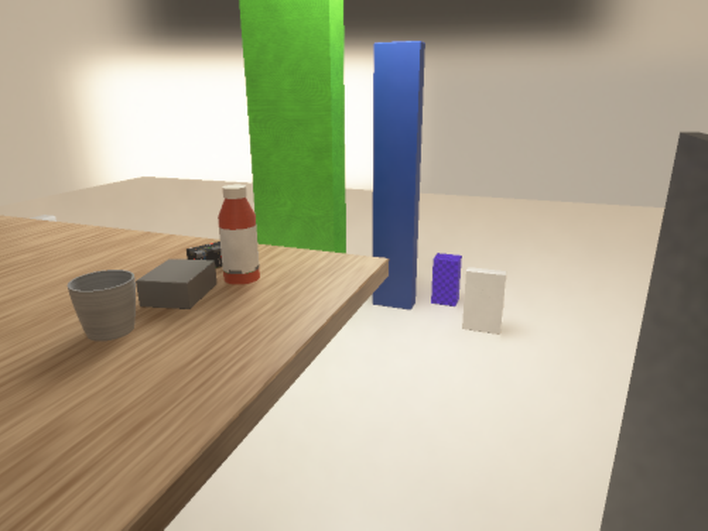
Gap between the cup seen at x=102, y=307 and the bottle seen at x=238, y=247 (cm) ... 13.4
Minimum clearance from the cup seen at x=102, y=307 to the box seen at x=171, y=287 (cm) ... 3.2
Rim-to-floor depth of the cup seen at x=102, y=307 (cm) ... 5.4
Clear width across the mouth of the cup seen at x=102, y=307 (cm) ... 5.9
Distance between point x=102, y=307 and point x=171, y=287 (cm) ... 9.3
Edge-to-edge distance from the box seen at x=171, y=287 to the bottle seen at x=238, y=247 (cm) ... 1.2
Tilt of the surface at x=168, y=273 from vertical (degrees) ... 90
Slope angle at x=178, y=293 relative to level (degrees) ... 90
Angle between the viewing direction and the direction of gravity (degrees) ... 71
